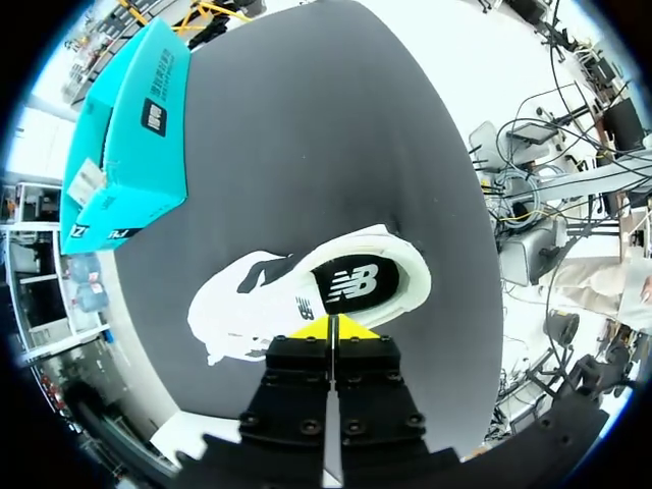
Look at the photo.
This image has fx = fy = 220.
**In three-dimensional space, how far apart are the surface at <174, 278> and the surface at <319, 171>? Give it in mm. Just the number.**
282

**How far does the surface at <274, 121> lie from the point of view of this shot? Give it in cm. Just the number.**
26.0

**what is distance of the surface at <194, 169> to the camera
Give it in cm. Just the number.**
26.8

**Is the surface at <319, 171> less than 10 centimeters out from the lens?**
no

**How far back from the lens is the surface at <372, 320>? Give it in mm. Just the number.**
184

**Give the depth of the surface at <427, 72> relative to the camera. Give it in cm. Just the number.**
96.5

